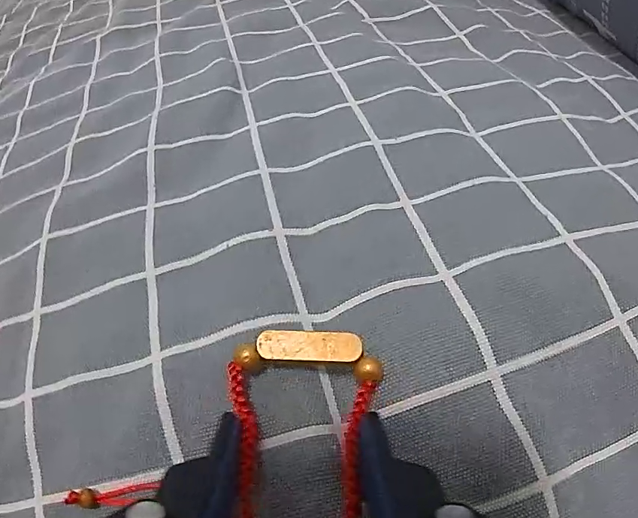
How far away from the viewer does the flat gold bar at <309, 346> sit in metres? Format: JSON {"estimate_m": 0.126}
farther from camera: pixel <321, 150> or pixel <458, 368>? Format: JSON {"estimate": "pixel <321, 150>"}
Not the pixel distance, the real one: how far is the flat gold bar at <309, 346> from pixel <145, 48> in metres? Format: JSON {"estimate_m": 0.264}
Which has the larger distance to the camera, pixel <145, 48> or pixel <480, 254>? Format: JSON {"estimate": "pixel <145, 48>"}
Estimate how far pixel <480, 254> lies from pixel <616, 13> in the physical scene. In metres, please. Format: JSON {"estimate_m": 0.239}
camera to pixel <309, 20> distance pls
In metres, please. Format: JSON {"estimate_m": 0.288}
